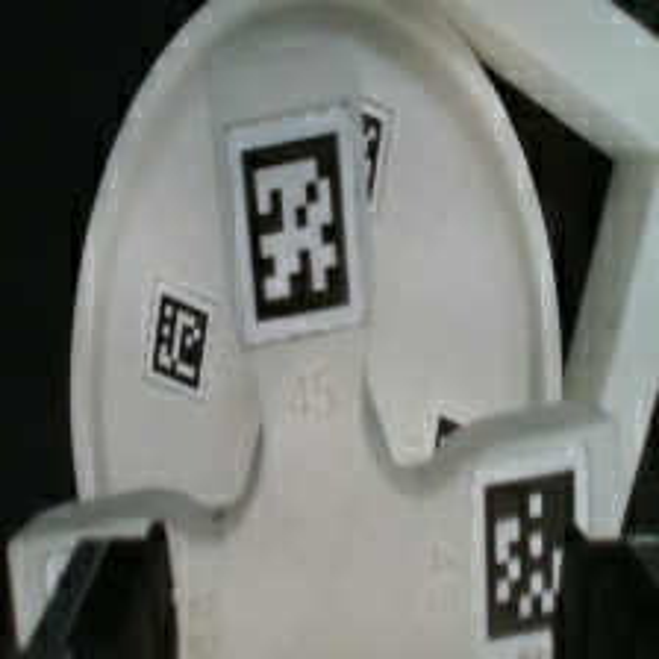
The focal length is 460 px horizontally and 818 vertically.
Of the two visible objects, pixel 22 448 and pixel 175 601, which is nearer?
pixel 175 601

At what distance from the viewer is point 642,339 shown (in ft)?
0.59

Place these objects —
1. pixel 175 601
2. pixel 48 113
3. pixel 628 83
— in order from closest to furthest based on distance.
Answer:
1. pixel 175 601
2. pixel 628 83
3. pixel 48 113

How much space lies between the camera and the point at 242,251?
9.3 centimetres

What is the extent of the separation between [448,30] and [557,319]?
79 mm

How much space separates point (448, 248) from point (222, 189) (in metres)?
0.13

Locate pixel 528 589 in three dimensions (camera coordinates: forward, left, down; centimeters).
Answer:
(10.1, -4.2, 3.2)

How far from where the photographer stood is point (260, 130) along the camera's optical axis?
0.300 ft

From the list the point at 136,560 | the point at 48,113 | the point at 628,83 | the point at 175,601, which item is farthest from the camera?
the point at 48,113

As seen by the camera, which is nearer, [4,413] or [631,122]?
[631,122]

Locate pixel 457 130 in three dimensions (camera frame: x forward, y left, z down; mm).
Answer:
(194, -51, -45)

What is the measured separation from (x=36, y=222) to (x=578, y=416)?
0.691ft

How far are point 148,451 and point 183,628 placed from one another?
0.12 metres

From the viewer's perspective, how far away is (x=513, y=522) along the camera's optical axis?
9.9cm

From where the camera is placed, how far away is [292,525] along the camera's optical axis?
3.84 inches

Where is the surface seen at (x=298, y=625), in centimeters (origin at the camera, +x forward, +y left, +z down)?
(9.9, 0.8, 3.6)

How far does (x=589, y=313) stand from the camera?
200 mm

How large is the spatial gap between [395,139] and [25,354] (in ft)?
0.56

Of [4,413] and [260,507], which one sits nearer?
[260,507]

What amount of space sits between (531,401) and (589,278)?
0.04 metres

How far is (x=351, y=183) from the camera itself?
0.303 feet

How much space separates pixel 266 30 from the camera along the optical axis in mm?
189

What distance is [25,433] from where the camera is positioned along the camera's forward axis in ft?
0.69
